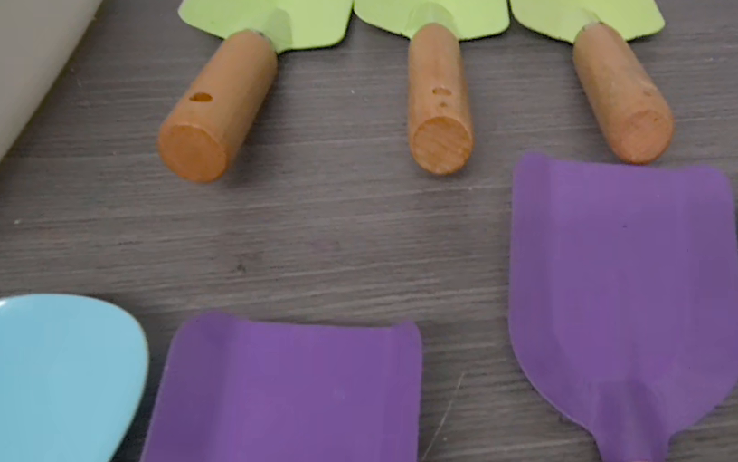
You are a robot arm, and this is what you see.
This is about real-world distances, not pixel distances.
**Question:** What is the distance between the spot at pixel (184, 305) and the spot at pixel (175, 455), measured point to point?
**Answer:** 5.6 centimeters

**Question:** What's the depth of the spot at pixel (35, 324) in this frame?
**Answer:** 19.8 centimeters

**Question:** Report the depth value at the spot at pixel (537, 176).
**Answer:** 20.5 centimeters

